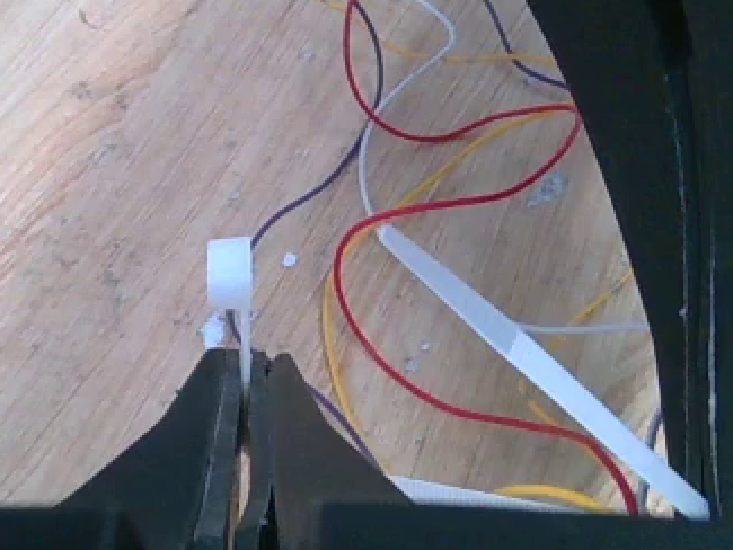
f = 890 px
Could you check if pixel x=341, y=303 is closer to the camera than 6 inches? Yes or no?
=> No.
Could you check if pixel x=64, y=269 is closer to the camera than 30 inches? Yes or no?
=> Yes.
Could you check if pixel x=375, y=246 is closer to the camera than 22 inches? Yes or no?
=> Yes.
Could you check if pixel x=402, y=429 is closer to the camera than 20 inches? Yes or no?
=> Yes.
